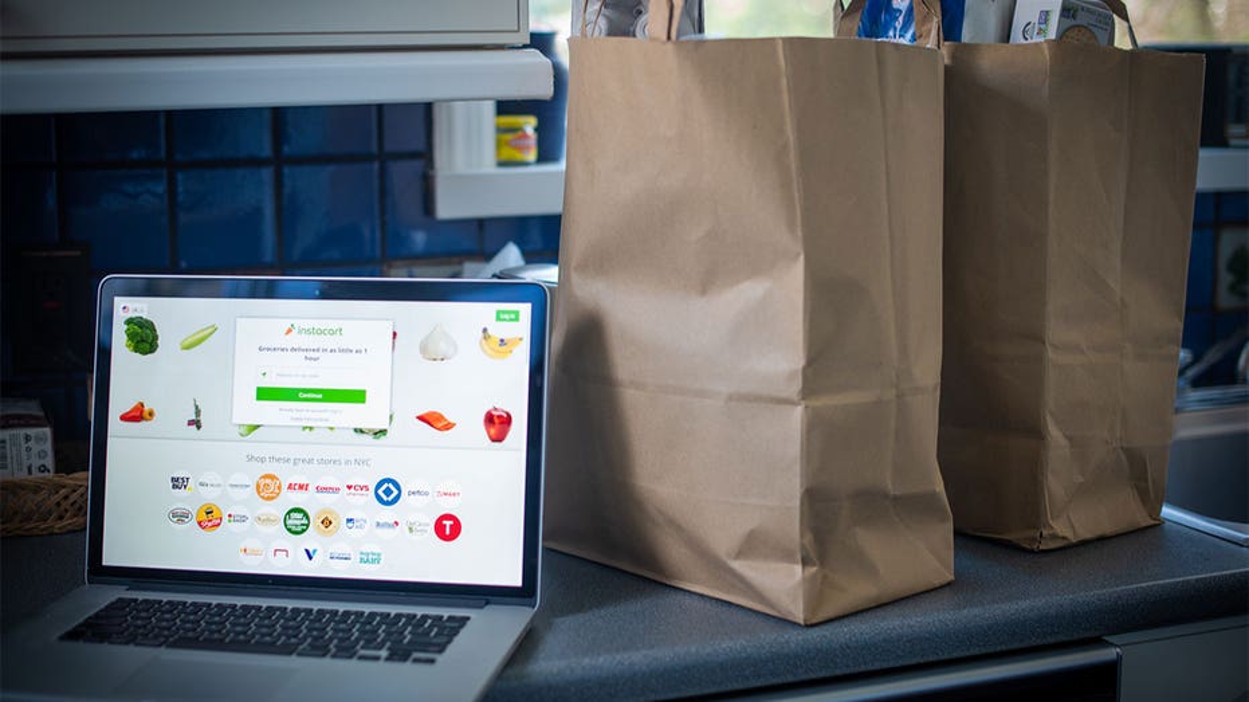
the brown paper grocery bag near (1064, 283) / the laptop hinge near (309, 593) distance:
63 cm
the spot at pixel (864, 589) depth from viewpoint:
141 cm
depth to the laptop keyboard:
138 cm
distance camera to the laptop hinge:
143 cm
the laptop screen near (319, 434) distance from the laptop keyboard near (270, 630):
16 cm
